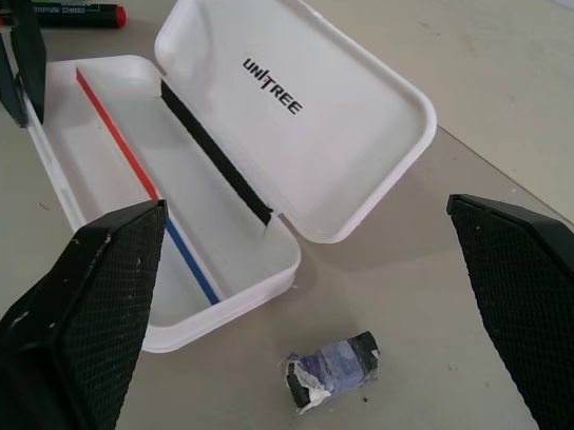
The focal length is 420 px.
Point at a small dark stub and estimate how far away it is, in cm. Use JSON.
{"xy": [332, 366], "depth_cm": 17.7}
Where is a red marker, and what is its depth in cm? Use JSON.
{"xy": [69, 17], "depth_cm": 33.9}
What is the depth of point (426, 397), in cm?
17.7
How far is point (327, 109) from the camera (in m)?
0.214
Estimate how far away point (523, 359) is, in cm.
7.3
